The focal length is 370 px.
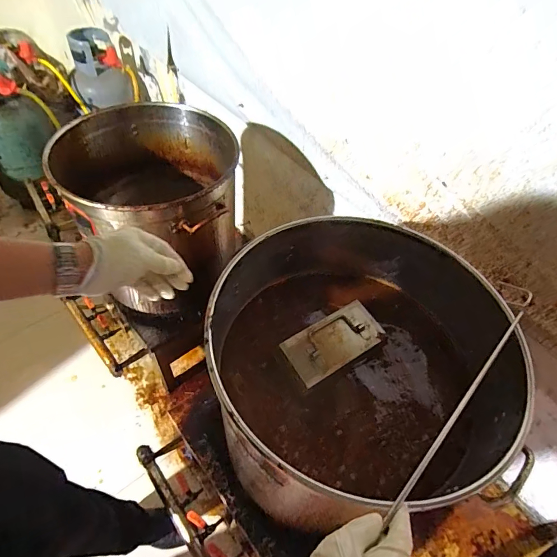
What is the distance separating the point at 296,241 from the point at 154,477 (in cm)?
75.8

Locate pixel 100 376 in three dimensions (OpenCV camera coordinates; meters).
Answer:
(-0.708, 0.390, 1.486)

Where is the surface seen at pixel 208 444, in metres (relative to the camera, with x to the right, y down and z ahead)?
(-0.183, 0.433, 0.977)

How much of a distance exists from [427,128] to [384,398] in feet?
2.117

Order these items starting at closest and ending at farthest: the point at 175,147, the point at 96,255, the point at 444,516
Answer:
1. the point at 96,255
2. the point at 175,147
3. the point at 444,516

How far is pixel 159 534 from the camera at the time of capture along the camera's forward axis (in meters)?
1.134

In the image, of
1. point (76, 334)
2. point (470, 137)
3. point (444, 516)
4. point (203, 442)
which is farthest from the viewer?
point (76, 334)

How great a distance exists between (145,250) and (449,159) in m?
0.759

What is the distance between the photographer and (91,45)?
1.741 m

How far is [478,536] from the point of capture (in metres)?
1.267

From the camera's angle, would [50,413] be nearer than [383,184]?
No

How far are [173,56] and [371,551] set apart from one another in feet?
6.210

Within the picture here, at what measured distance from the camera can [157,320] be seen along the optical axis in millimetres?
1145

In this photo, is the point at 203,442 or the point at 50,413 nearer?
the point at 203,442

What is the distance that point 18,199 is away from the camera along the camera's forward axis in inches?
80.74

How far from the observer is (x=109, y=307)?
1.291m

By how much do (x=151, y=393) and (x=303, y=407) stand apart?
956 millimetres

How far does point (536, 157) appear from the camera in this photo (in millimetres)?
754

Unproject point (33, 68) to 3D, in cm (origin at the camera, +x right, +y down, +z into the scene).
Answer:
(-111.6, -95.8, 171.0)

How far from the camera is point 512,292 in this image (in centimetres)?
89.0

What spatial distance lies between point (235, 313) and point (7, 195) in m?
1.954

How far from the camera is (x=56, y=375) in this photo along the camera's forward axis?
4.843ft

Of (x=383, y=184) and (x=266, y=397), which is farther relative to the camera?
(x=383, y=184)
